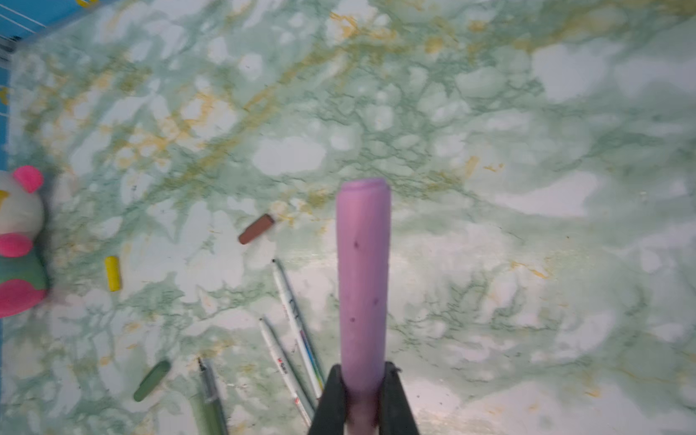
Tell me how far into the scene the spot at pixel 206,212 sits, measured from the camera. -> Estimated at 32.0 centimeters.
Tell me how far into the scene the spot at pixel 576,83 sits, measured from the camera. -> Estimated at 19.7 centimeters.
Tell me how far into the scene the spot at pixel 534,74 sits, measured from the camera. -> Estimated at 20.7 centimeters.
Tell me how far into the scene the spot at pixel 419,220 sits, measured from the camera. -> Estimated at 23.2 centimeters.
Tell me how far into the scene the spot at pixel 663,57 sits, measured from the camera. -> Estimated at 17.9 centimeters.
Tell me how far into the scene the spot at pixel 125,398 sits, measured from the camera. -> Estimated at 35.6 centimeters.
